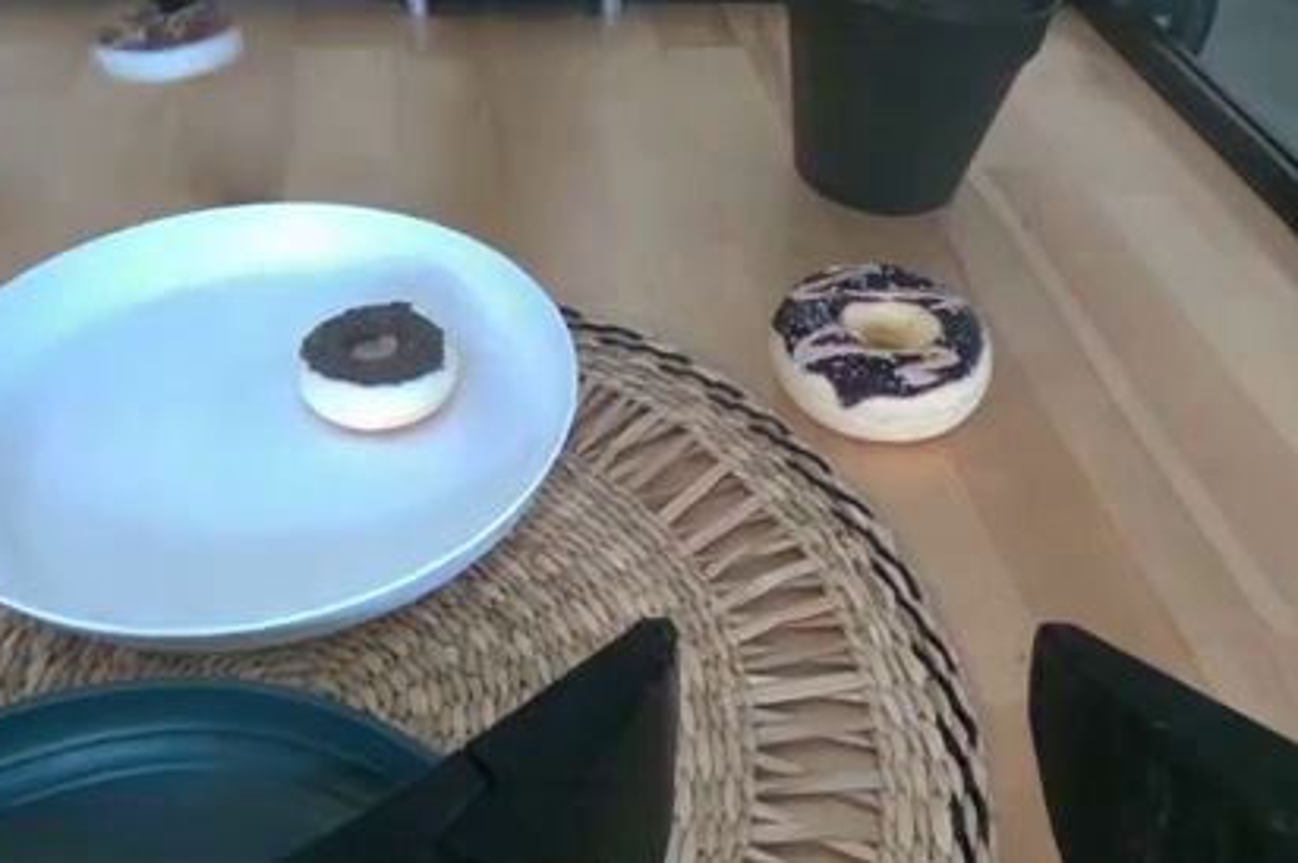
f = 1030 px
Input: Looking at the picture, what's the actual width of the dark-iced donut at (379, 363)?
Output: 48 millimeters
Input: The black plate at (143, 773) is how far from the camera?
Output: 238 millimeters
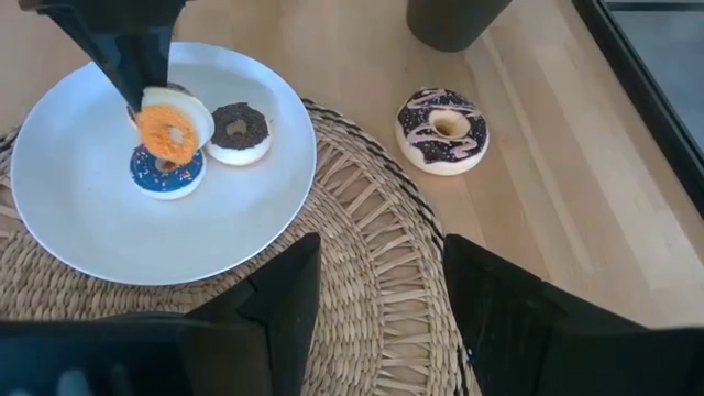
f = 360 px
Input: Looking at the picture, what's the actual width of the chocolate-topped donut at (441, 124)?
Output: 79 millimeters
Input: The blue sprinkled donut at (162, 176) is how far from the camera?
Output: 241 millimeters
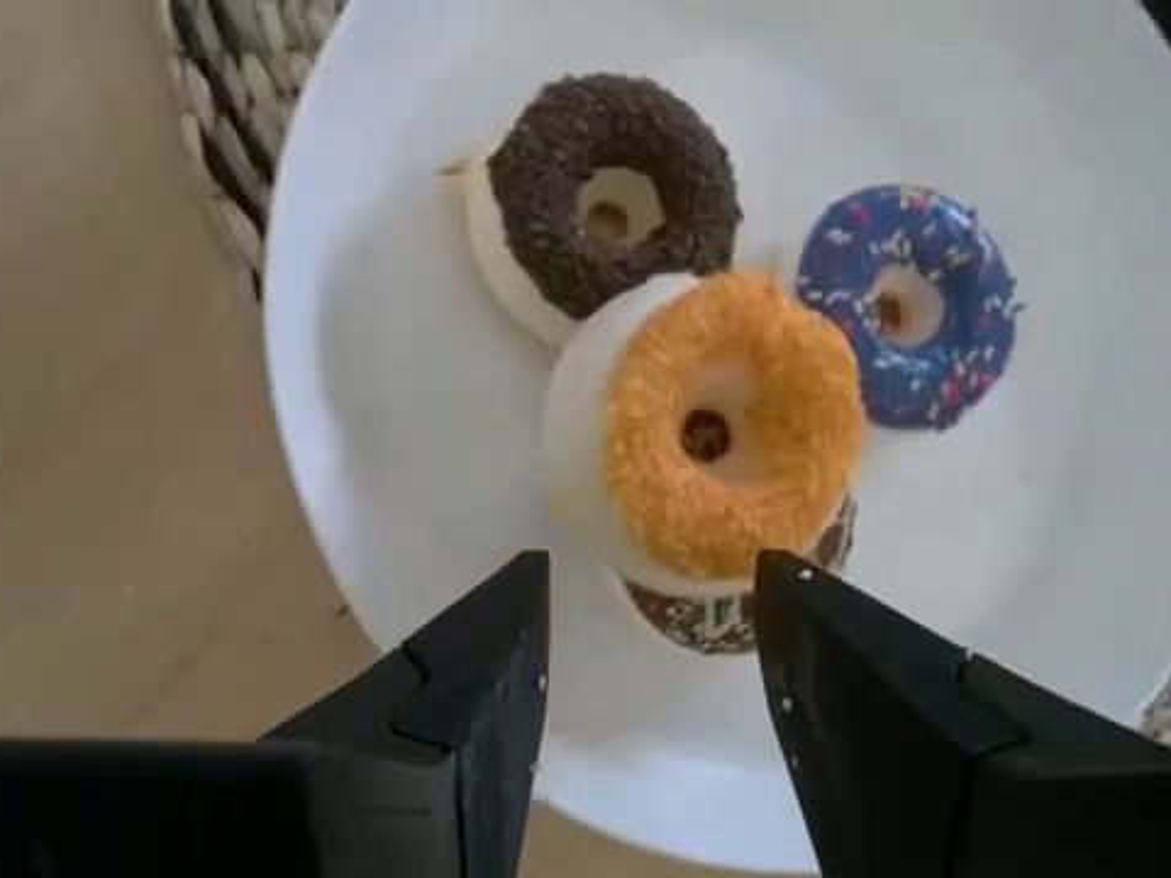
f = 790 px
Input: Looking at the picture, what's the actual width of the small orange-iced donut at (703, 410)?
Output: 47 millimeters
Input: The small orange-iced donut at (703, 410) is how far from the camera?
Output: 119 millimeters
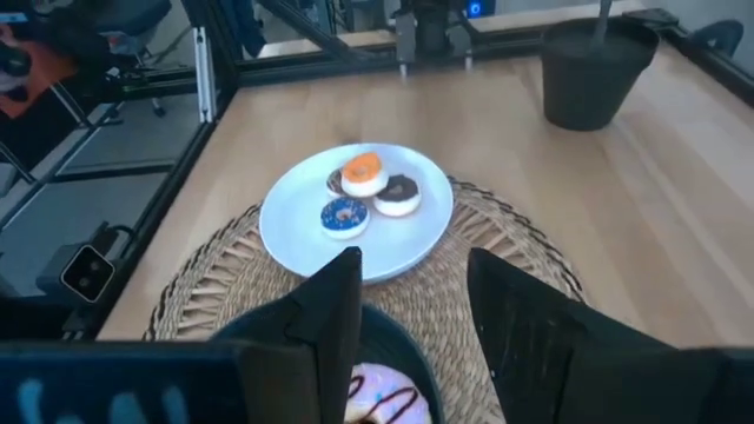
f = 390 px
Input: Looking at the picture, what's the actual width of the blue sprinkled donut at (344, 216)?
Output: 47 millimeters
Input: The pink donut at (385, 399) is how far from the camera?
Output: 237 millimeters
